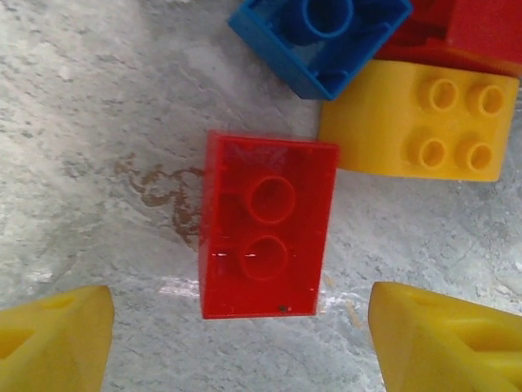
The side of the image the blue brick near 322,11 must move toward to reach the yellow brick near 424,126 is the right.
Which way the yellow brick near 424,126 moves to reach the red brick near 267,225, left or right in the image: left.
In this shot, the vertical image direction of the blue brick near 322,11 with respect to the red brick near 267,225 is up.
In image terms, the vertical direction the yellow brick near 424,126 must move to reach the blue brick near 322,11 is up.
